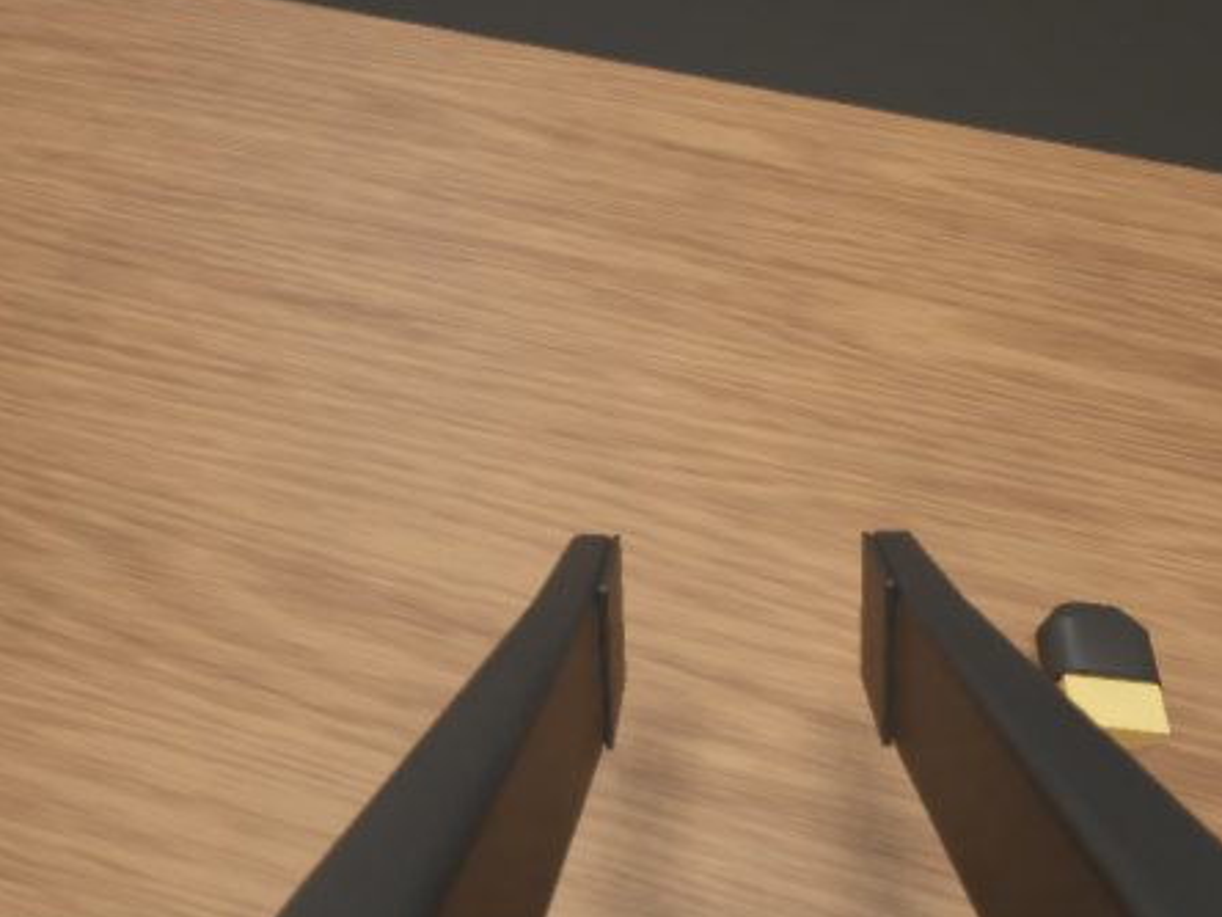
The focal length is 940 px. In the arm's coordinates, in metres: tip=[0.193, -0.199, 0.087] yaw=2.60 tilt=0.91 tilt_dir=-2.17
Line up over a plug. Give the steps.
Plug: pixel (1105, 670)
Going straight down, the gripper lands at: (705, 802)
Offset right in the image ≈ 0.091 m
Offset up in the image ≈ 0.025 m
Image right, in the arm's axes = (cos(yaw), sin(yaw)) = (cos(2.60), sin(2.60)) = (-0.857, 0.516)
Image up, in the arm's axes = (-sin(yaw), cos(yaw)) = (-0.516, -0.857)
Move = offset right × image right + offset up × image up = 0.091 × (-0.857, 0.516) + 0.025 × (-0.516, -0.857) = (-0.091, 0.026) m
Goal = tip + move = (0.193, -0.199) + (-0.091, 0.026) = (0.102, -0.173) m
Length of the move = √((-0.091)² + 0.026²) = 0.095 m
Lined up already (within 0.02 m)? 0.095 ≥ 0.02, so no
